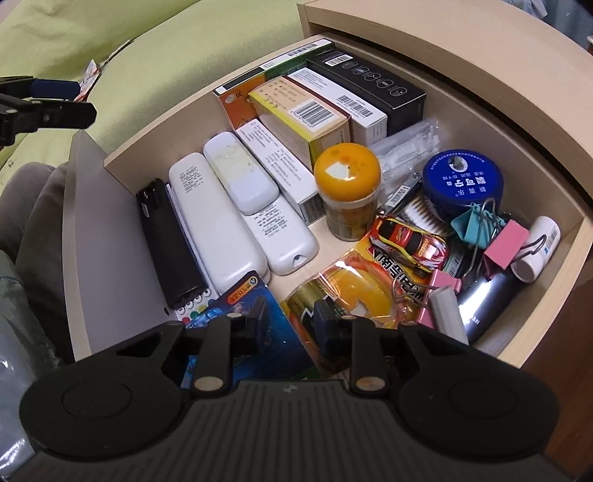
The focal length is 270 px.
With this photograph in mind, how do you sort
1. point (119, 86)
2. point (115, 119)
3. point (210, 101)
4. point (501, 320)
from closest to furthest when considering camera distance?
point (501, 320)
point (210, 101)
point (115, 119)
point (119, 86)

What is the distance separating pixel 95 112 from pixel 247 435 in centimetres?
20.0

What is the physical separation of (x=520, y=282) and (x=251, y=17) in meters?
0.576

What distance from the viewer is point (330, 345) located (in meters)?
0.090

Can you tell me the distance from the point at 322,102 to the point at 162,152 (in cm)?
17.3

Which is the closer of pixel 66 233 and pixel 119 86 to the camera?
pixel 66 233

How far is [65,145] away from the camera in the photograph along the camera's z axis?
16.13 inches

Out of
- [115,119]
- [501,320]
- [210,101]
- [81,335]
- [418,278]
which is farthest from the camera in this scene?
[115,119]

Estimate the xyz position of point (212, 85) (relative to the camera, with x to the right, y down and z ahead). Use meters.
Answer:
(-0.082, -0.156, 0.249)

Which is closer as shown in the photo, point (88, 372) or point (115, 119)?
point (88, 372)

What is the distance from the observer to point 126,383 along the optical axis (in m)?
0.049

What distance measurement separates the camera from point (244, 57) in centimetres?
40.4

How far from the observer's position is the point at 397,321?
0.606ft

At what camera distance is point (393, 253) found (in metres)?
0.199

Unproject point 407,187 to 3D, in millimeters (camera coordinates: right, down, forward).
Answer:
(92, -39, 206)

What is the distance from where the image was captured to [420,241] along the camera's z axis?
7.22 inches

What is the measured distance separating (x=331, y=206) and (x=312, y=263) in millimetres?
61

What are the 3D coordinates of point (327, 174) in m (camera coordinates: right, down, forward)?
(0.023, -0.039, 0.174)

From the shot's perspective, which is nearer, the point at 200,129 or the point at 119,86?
the point at 200,129

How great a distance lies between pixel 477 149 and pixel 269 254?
7.65 inches

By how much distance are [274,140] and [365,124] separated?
0.093 meters

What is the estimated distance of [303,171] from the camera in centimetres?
22.8

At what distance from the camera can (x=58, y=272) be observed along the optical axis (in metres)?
0.184
